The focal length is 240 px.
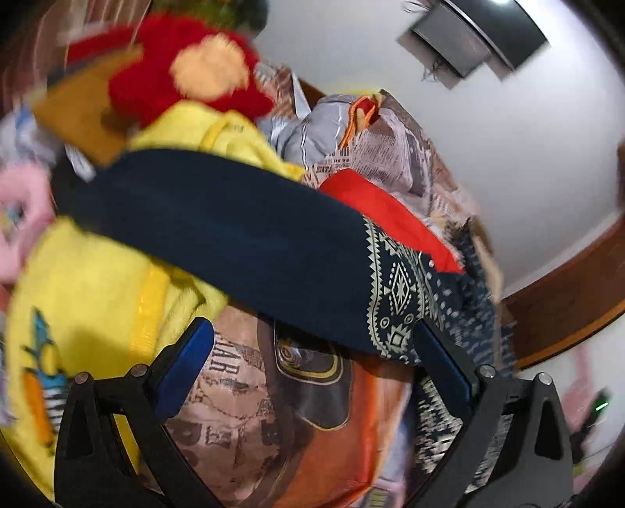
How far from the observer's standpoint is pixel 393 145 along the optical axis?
43.9 cm

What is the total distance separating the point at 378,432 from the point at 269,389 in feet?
0.43

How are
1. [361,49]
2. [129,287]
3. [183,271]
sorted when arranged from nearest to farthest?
[129,287]
[183,271]
[361,49]

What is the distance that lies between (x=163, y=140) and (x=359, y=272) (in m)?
0.22

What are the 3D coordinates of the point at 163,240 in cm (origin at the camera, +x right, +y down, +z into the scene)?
(-8.5, -0.6, 11.7)

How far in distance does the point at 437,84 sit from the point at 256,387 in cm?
151.2

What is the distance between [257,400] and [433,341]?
0.344 ft

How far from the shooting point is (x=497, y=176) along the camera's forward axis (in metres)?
1.20

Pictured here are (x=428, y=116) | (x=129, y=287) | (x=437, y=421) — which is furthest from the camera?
(x=428, y=116)

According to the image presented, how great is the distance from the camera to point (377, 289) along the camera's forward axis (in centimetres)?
19.2

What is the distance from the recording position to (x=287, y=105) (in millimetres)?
690

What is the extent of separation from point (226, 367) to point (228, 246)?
71mm

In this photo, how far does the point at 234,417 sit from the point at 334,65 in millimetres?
1508

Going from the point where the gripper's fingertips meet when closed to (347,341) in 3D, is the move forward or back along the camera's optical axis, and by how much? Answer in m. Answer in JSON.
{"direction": "forward", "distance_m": 0.041}

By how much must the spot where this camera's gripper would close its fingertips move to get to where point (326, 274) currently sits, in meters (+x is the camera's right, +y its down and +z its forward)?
(0.010, -0.018, 0.041)

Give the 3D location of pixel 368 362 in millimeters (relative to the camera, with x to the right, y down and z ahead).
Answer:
(54, 109, 213)

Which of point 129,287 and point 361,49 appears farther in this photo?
point 361,49

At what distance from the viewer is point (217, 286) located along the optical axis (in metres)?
0.13

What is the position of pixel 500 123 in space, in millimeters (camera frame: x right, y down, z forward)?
(1136, -778, 959)

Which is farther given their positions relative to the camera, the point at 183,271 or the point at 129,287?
the point at 183,271

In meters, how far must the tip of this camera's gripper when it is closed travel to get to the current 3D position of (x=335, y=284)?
0.05

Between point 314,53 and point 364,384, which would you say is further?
point 314,53

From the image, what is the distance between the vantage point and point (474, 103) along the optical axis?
0.96 m

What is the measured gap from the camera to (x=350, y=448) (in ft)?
0.48

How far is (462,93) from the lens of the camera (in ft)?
3.10

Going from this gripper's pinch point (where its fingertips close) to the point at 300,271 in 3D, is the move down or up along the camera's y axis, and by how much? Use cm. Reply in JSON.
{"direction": "up", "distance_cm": 2.2}

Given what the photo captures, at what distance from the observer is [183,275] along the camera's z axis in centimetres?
12.2
